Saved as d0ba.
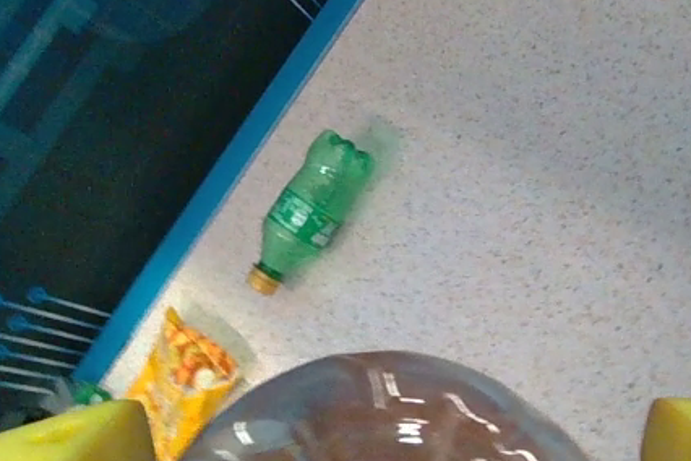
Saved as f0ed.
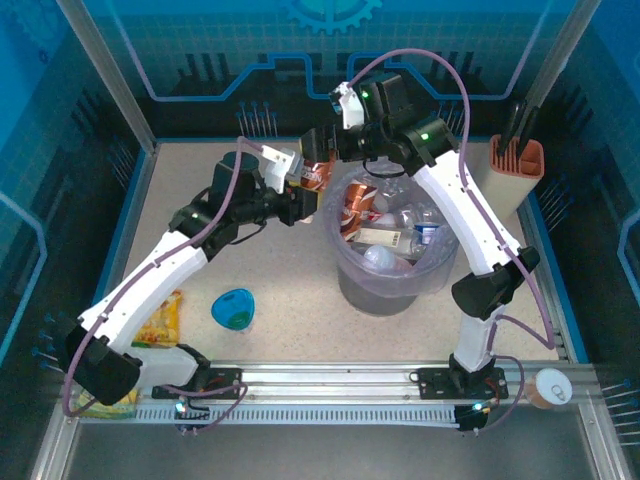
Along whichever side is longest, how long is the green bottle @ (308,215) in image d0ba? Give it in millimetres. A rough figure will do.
146 mm

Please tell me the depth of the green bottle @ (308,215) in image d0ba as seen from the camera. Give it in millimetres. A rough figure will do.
567 mm

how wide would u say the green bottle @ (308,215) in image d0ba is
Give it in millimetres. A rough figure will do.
64 mm

